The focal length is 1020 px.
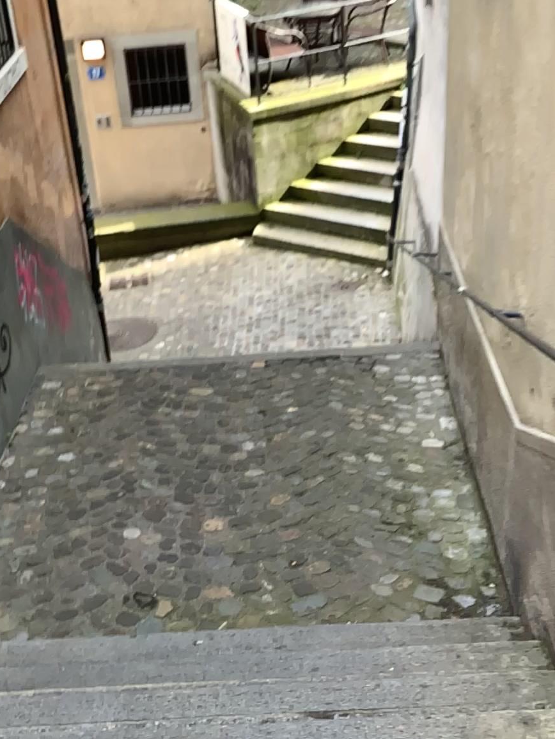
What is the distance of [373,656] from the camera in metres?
3.49

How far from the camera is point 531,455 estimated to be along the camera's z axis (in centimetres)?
350

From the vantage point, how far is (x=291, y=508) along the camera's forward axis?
4759 millimetres

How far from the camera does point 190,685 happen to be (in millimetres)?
3305

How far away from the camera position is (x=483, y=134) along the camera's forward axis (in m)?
4.34

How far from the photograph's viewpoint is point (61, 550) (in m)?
4.57

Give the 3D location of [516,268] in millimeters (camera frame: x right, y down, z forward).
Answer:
(861, -365, 3718)

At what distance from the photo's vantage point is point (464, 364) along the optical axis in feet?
16.3

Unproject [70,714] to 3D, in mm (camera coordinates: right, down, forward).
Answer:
(-618, 1028, 3092)

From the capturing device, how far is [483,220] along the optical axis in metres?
4.45

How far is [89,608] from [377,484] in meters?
1.47

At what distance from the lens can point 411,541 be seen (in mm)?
4480

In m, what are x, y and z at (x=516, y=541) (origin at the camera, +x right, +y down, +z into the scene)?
(0.88, 0.63, 3.87)
